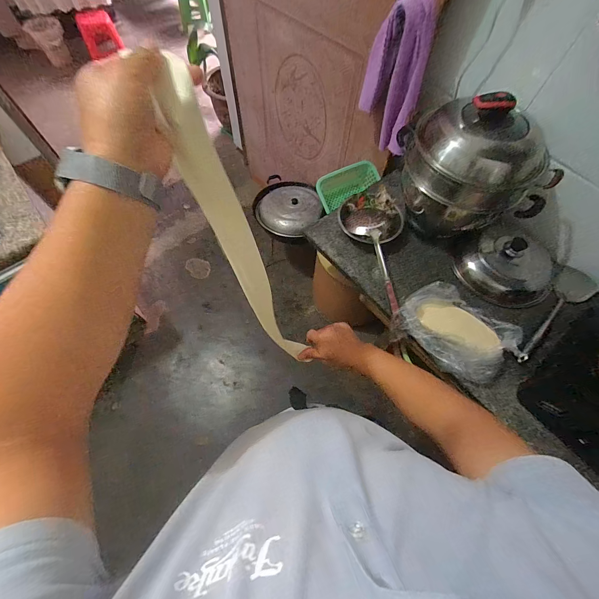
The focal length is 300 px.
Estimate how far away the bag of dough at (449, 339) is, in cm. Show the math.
Opposite edges: (412, 293), (518, 355)
Actual size ~ 33.1 cm
Size in the image = sqrt((518 - 412)**2 + (355 - 293)**2) = 123 px
Depth = focal length * actual size / size in the image = 300 * 33.1 / 123 = 80.7 cm
